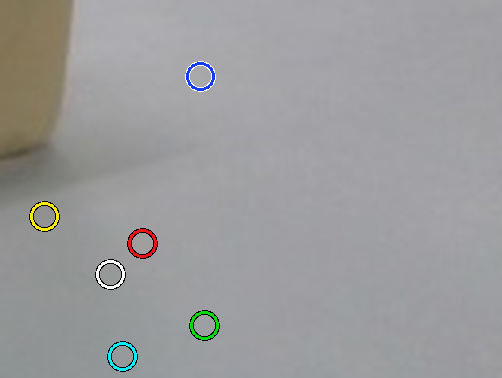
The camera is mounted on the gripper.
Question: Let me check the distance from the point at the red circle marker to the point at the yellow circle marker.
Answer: 35mm.

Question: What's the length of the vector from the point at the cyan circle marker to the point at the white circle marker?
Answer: 37mm.

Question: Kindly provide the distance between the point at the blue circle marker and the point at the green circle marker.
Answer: 175mm.

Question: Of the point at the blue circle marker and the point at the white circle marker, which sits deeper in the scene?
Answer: The point at the blue circle marker.

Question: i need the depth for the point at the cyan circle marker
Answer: 238mm.

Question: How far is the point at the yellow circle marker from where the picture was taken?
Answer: 286mm.

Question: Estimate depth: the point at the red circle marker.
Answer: 284mm.

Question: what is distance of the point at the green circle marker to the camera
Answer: 257mm.

